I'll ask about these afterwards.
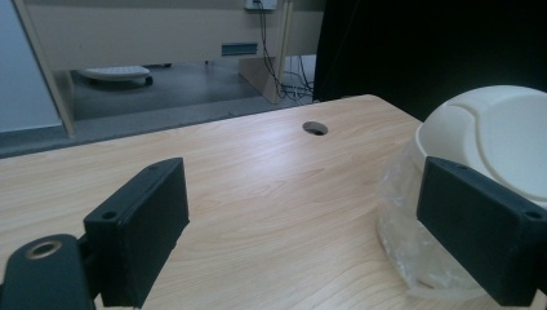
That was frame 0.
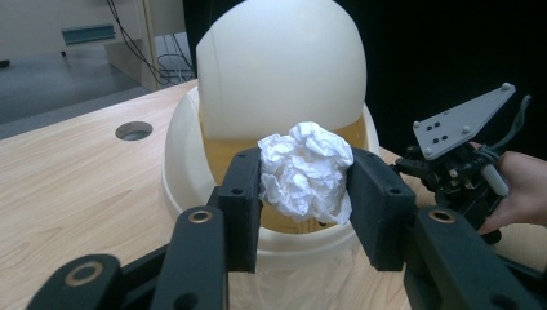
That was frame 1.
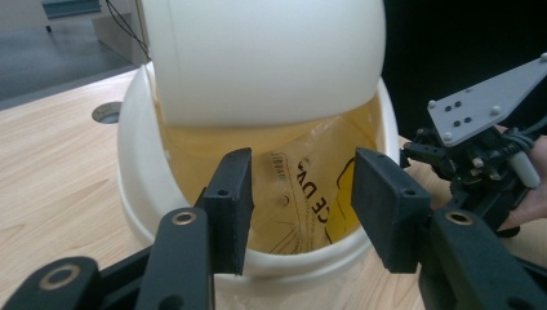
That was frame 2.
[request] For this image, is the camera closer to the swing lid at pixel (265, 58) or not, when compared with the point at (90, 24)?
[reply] yes
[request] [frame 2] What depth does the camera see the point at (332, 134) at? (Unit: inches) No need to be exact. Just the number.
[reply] 7
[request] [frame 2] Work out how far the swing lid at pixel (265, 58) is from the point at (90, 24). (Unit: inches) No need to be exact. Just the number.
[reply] 99
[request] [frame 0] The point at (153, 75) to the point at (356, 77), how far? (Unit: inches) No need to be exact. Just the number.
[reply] 56
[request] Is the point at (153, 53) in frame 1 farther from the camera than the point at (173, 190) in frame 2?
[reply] yes
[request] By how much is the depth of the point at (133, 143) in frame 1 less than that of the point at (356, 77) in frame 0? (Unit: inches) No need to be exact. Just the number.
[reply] 47
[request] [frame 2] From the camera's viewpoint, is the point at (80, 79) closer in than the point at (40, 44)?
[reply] yes
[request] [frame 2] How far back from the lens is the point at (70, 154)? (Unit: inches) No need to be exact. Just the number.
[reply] 12
